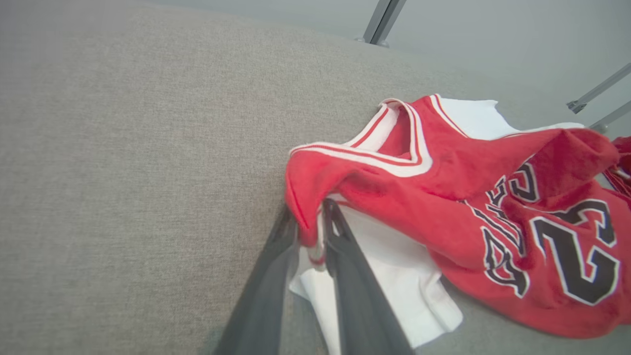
* **garment position in the image:** (444, 167)
